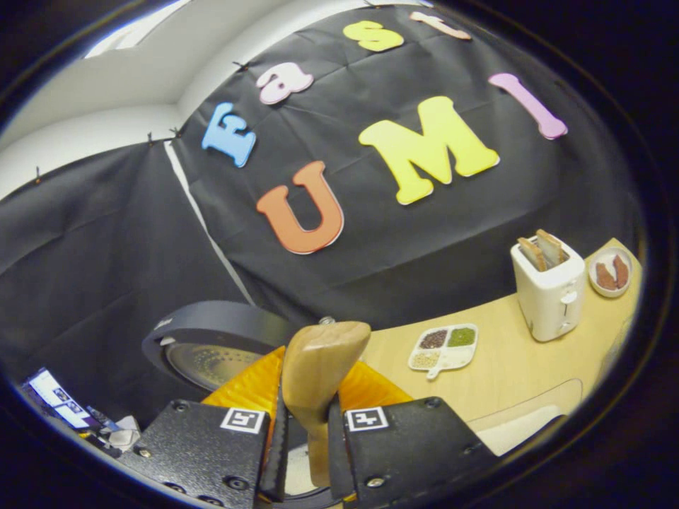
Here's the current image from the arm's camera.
> How far into the scene is the spot at pixel [402, 247], counting from the camera?
That's 27.1 inches.
> How far into the scene is the spot at pixel [385, 161], counting from the camera?
That's 25.3 inches.
> How far into the scene is the spot at pixel [192, 201], counting from the camera?
That's 31.7 inches.
